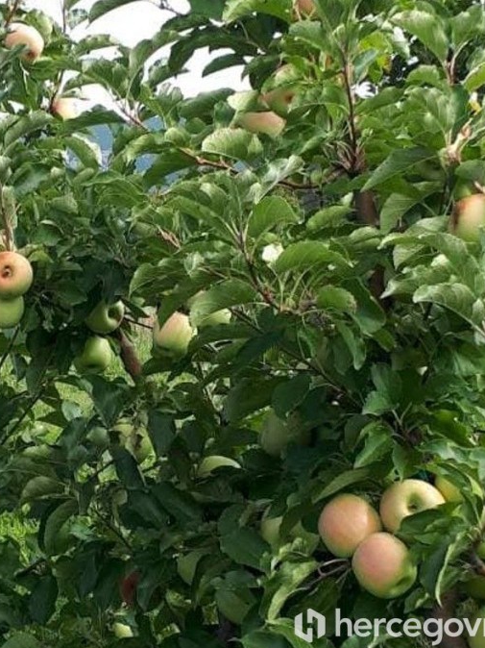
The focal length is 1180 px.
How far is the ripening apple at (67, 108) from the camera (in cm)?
227.0
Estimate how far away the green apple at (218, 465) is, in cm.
176.8
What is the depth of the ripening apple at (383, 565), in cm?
129.7
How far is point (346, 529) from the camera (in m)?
1.346
